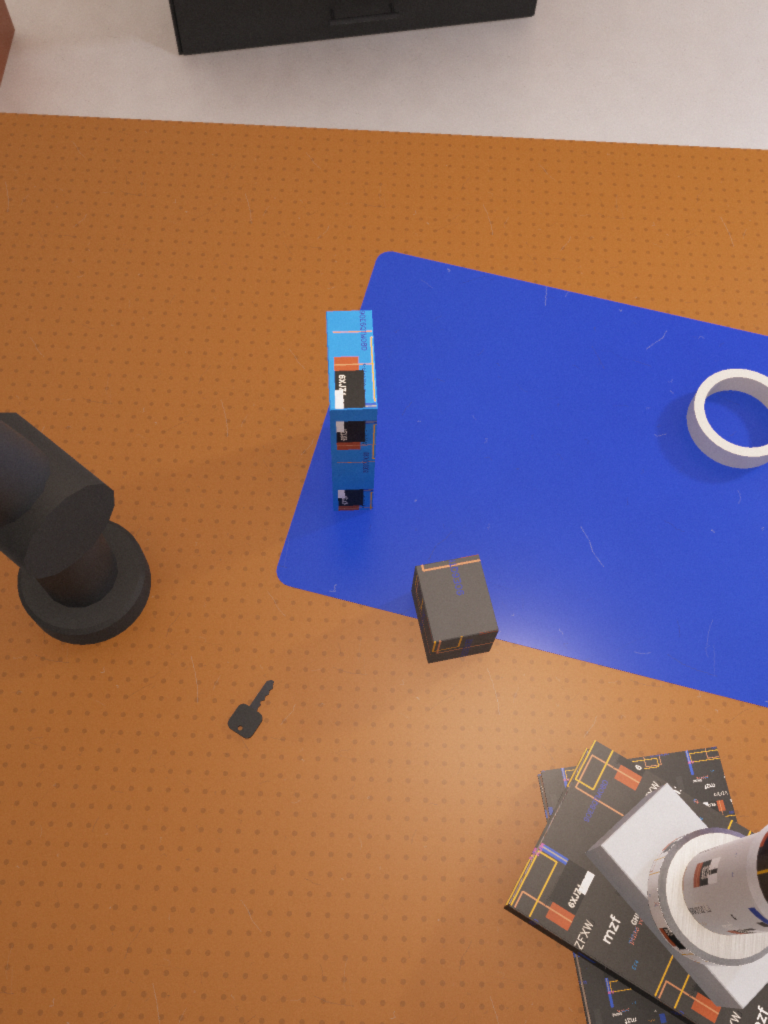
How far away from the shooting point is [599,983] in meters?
0.742

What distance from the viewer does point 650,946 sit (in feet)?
2.375

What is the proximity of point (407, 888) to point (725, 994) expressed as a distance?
0.781 feet

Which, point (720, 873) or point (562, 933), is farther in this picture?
point (562, 933)

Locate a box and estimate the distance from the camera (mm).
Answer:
(352,408), 746 mm

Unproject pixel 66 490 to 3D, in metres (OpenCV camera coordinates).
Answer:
(-0.209, -0.014, 0.664)

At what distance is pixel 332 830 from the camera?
79.7 centimetres

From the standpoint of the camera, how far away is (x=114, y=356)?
97.2 cm

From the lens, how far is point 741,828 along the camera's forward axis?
760mm

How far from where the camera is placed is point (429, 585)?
818mm

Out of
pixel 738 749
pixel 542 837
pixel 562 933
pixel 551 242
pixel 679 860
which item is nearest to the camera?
pixel 679 860

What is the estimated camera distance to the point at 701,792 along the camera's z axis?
801mm

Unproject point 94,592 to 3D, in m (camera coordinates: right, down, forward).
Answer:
(-0.234, 0.065, 0.814)

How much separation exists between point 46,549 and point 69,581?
0.102 meters

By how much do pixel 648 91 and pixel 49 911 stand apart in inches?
71.64

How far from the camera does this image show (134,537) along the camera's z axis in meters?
0.895

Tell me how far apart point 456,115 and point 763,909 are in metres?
1.707

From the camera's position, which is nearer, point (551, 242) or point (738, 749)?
point (738, 749)
